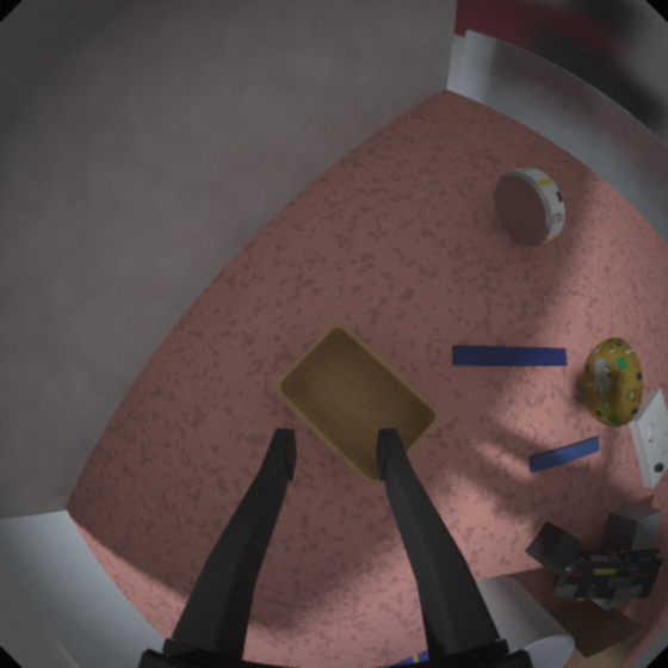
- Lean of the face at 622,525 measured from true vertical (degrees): 0 degrees
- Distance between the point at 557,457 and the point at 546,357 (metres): 0.101 metres
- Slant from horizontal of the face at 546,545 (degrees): 89 degrees
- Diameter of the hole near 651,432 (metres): 0.024 metres
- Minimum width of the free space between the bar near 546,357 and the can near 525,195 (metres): 0.107 metres
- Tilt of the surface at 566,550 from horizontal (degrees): 0 degrees
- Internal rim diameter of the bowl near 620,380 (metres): 0.086 metres
